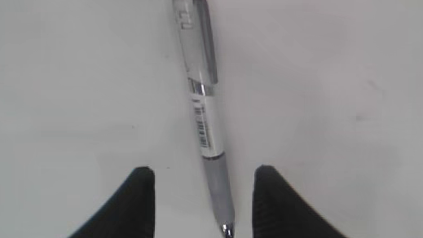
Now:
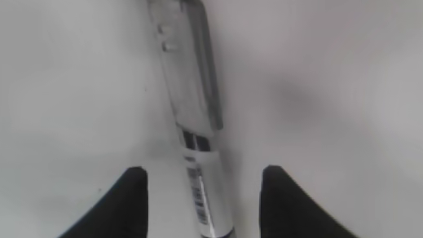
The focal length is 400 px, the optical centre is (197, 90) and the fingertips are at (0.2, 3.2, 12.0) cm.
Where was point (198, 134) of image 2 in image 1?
[202, 84]
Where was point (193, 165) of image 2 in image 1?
[198, 105]
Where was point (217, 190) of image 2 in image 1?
[215, 123]
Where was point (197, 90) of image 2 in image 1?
[202, 54]
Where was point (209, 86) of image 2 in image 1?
[209, 54]
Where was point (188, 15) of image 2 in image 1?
[197, 7]
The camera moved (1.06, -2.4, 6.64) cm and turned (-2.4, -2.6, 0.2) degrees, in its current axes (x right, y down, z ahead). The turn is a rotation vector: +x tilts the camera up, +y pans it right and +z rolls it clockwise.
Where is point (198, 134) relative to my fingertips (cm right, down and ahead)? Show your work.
Match in image 1: (202, 84)
Lens distortion: small
Without the rotation = (202, 84) rotated by (2.4, 2.6, -0.2) degrees = (220, 67)
Shift in y = 67 - 134 = -67 px
Pixels from centre = 67 - 90 = -23 px
Depth = (focal length · move down - pixels from centre · move ahead) / shift = (400 · (-2.4) - (-23) · 6.64) / (-67) = (-960 - (-152.72)) / (-67) = -807.28 / (-67) = 12.0 cm
Right of the camera = (x - centre x) · depth / focal length = (198 - 197) · 12.0 / 400 = 0.0 cm
Down from the camera = (y - centre y) · depth / focal length = (134 - 90) · 12.0 / 400 = 1.3 cm
Offset = (right, down, depth) - fingertips = (0.0, 1.3, 12.0) - (0.2, 3.2, 12.0) = (-0.2, -1.9, 0.0) cm
Would closing now pinch that exact spot? maybe
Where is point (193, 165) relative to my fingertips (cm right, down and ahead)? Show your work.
Match in image 1: (198, 105)
Lens distortion: small
Without the rotation = (198, 105) rotated by (2.4, 2.6, -0.2) degrees = (216, 88)
Shift in y = 88 - 165 = -77 px
Pixels from centre = 88 - 90 = -2 px
Depth = (focal length · move down - pixels from centre · move ahead) / shift = (400 · (-2.4) - (-2) · 6.64) / (-77) = (-960 - (-13.28)) / (-77) = -946.72 / (-77) = 12.3 cm
Right of the camera = (x - centre x) · depth / focal length = (193 - 197) · 12.3 / 400 = -0.1 cm
Down from the camera = (y - centre y) · depth / focal length = (165 - 90) · 12.3 / 400 = 2.3 cm
Offset = (right, down, depth) - fingertips = (-0.1, 2.3, 12.3) - (0.2, 3.2, 12.0) = (-0.3, -0.9, 0.3) cm
Would closing now pinch that exact spot? maybe
